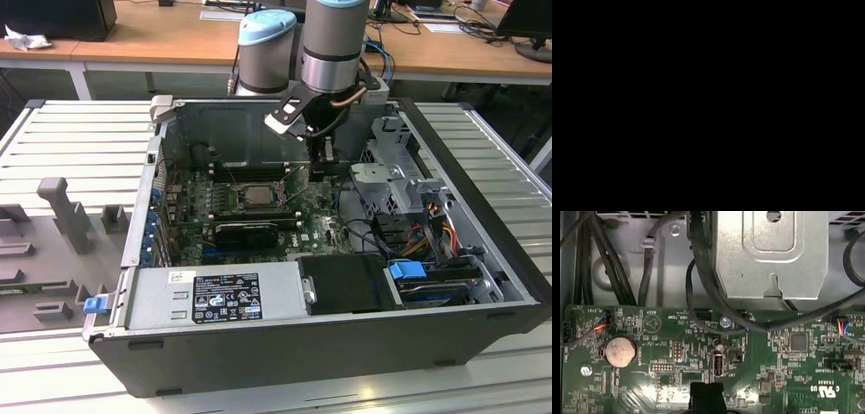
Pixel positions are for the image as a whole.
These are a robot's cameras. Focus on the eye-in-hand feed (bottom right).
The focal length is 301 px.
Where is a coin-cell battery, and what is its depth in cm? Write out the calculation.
Location: (620, 353)
Edges: (609, 362), (632, 339)
Span in the image = sqrt((632 - 609)^2 + (362 - 339)^2) = 33 px
Real span ≈ 2.1 cm
Depth = focal length * real span / span in the image = 301 * 2.1 / 33 = 19.2 cm
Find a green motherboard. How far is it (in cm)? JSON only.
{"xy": [812, 360], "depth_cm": 20.7}
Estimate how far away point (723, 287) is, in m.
0.13
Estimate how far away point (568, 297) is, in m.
0.21
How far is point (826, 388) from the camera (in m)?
0.21
